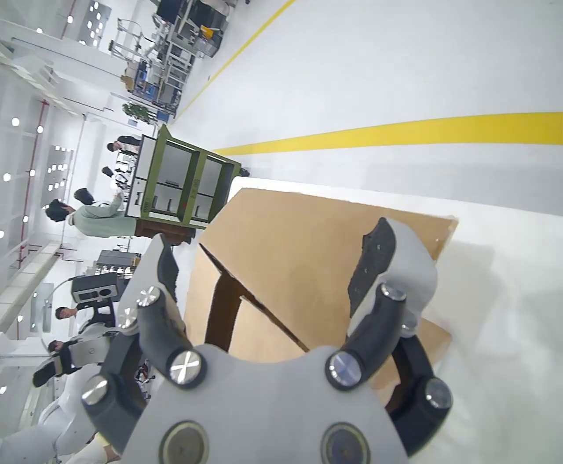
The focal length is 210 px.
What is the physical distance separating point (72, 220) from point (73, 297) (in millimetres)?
2612

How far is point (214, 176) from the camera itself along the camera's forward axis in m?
1.825

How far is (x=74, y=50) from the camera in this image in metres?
4.155

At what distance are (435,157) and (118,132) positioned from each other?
6837 millimetres

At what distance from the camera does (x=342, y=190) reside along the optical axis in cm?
32.9

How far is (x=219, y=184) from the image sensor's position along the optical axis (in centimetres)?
185.8

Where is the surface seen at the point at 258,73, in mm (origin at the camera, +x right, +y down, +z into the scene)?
(-178, -1534, 2124)

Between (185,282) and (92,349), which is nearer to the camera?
(92,349)

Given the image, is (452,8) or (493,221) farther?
(452,8)

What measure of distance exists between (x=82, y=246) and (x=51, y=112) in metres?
3.495

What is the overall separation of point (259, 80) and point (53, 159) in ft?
20.220

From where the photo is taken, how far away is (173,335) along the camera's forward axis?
0.216ft

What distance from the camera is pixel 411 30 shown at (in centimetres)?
95.5

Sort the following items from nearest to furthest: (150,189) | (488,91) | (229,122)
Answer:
1. (488,91)
2. (150,189)
3. (229,122)

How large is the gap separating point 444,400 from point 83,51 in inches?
282.30

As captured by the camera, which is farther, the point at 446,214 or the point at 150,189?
the point at 150,189

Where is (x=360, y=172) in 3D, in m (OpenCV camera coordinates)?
(0.415, -0.243, 1.028)

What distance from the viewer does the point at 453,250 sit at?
0.686 ft

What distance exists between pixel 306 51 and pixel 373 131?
3.574 feet

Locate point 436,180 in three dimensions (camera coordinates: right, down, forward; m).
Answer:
(0.596, -0.155, 0.752)

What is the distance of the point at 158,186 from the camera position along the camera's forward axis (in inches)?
65.35

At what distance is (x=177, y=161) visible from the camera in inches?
64.87

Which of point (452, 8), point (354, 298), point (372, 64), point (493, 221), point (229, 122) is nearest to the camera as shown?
point (354, 298)
